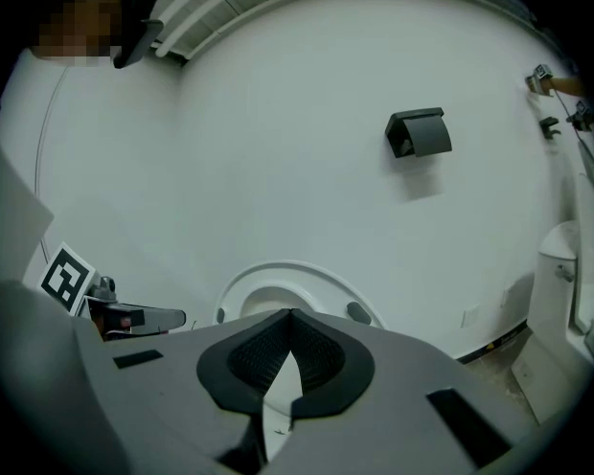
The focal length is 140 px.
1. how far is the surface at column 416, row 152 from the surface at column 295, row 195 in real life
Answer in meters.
0.385
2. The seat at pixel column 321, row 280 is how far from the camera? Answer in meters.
0.203
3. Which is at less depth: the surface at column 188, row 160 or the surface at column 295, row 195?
surface at column 295, row 195
